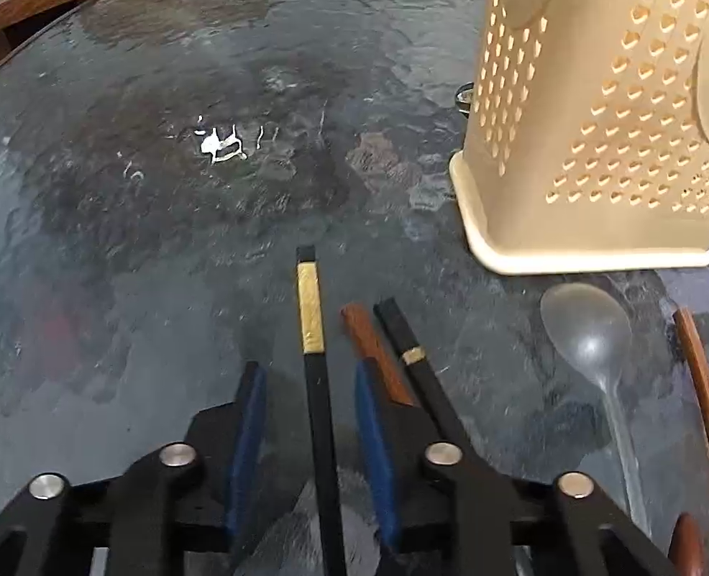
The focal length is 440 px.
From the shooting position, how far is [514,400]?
0.133m

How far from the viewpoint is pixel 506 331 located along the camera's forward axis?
0.145m

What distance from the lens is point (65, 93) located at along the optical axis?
21.7 centimetres

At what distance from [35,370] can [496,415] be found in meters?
0.159

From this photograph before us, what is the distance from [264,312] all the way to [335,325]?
0.024 meters

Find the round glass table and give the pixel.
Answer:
(142, 221)

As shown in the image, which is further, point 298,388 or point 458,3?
point 458,3

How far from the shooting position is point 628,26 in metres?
0.071

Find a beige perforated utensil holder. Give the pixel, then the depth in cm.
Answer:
[660,63], 7.8 cm

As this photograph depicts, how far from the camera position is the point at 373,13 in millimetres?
270

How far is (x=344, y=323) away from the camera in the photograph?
14.5 centimetres

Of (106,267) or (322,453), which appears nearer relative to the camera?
(322,453)

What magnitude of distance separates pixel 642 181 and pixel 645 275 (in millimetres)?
58

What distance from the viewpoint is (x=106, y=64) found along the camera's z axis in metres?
0.234

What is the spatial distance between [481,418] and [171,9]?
0.353m

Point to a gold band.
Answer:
(311, 322)

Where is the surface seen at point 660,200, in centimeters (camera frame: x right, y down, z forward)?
(10.8, -2.8, 12.5)

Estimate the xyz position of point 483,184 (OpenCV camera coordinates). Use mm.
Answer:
(47, -37, 152)

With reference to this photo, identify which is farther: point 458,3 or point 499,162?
point 458,3

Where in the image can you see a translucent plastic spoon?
[588, 329]

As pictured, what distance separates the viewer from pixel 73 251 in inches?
6.07
